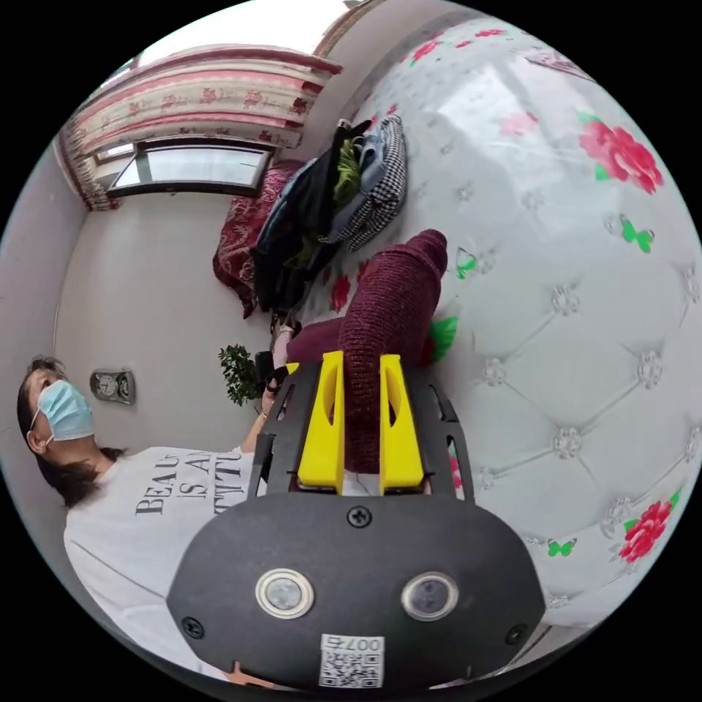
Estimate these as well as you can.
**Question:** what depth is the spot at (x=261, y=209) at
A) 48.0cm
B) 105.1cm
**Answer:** B

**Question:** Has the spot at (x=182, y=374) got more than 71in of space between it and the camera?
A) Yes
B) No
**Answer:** B

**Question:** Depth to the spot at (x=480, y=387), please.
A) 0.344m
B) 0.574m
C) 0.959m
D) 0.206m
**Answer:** D

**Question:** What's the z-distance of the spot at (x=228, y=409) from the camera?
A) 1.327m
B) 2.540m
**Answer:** A

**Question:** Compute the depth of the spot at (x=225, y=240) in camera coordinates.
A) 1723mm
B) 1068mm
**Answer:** B

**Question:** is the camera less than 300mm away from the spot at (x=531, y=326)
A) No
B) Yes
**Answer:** B

